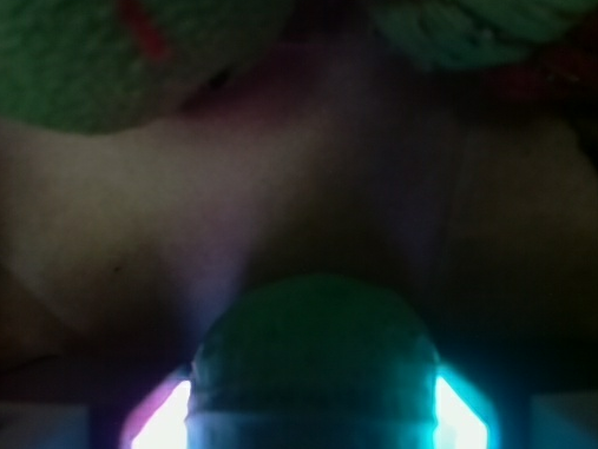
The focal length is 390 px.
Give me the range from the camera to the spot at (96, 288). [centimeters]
7.3 centimetres
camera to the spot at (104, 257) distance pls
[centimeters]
7.0 centimetres
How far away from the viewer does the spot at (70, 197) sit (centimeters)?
6.7 centimetres
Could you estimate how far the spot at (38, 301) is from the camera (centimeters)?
7.5 centimetres
